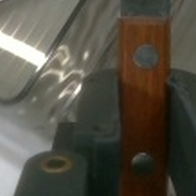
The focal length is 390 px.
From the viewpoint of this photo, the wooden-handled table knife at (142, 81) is 8.4cm away.
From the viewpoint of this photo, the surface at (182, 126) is 7.9cm away.
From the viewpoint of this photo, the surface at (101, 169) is 7.0cm away.
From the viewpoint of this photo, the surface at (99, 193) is 7.1cm away.
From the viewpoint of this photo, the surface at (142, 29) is 8.2cm away.
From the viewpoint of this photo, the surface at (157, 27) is 8.2cm away.
